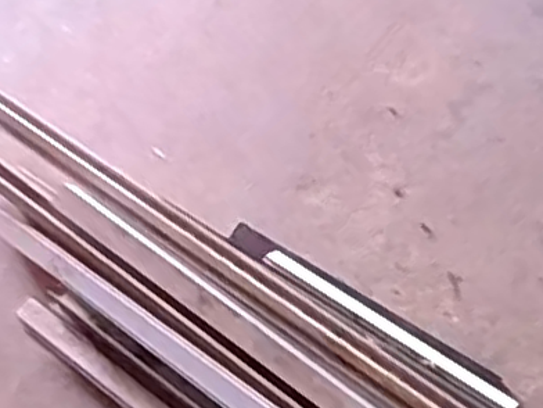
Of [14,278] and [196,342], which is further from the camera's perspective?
[14,278]

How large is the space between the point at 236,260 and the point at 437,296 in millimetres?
211

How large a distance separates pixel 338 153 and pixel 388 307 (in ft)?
0.65

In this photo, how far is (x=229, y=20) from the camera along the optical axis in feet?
3.55

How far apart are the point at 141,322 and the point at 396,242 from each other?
0.28m

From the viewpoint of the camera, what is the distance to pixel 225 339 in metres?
0.79

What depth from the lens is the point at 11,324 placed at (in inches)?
34.25

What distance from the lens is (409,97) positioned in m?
1.01

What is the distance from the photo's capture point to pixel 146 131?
984 millimetres

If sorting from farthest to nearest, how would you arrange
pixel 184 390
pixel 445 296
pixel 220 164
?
pixel 220 164, pixel 445 296, pixel 184 390

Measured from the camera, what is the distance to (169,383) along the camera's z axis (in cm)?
78.1

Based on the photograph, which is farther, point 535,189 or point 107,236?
point 535,189

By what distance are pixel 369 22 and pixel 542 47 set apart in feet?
0.68

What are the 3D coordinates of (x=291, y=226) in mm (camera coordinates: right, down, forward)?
(21, 24, 923)

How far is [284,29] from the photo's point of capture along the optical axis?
3.536 feet

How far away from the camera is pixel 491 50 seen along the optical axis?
1.05 metres

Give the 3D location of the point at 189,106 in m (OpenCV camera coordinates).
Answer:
(-0.092, -0.109, 1.004)

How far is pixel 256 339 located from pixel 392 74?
0.40m

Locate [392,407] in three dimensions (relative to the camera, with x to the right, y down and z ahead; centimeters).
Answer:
(10.2, 17.1, 73.0)

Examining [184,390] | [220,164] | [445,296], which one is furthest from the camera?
[220,164]

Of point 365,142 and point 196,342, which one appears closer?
point 196,342

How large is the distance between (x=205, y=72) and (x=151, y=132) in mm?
105

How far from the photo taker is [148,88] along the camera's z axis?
3.321ft
